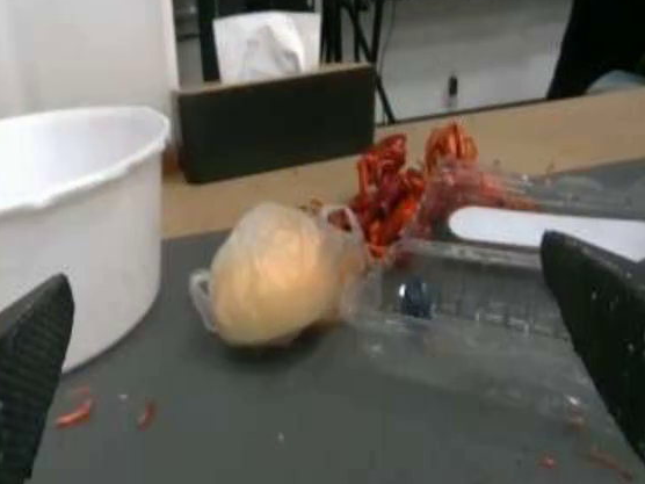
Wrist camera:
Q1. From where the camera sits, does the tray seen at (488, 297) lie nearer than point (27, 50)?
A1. yes

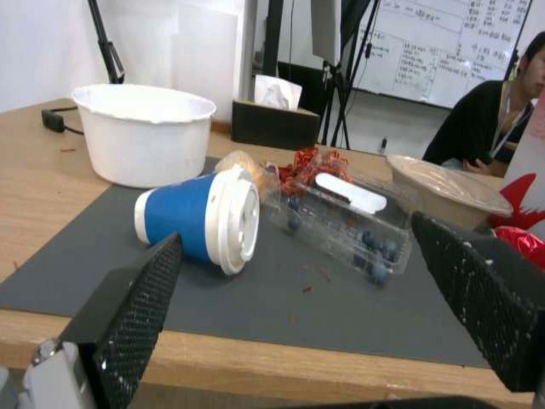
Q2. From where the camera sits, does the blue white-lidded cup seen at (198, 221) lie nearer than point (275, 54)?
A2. yes

